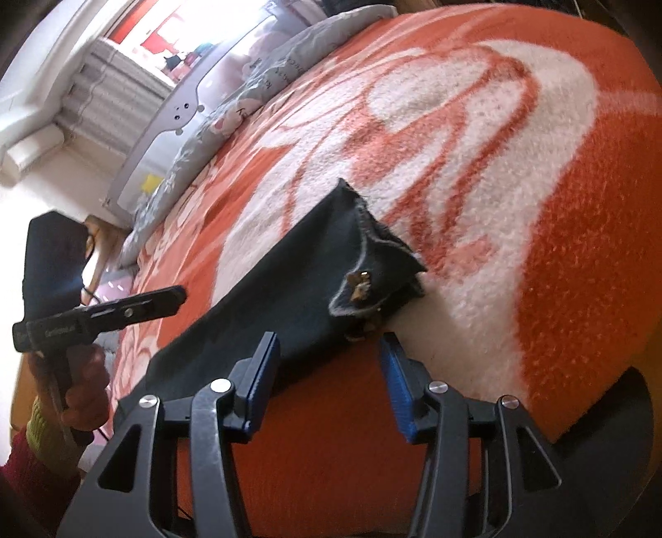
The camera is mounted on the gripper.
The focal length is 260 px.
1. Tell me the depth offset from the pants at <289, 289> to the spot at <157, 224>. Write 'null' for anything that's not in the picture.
It's 81.6 cm farther away.
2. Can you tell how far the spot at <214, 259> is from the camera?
Roughly 37.0 cm from the viewpoint.
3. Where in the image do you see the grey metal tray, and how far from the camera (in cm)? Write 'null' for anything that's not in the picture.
null
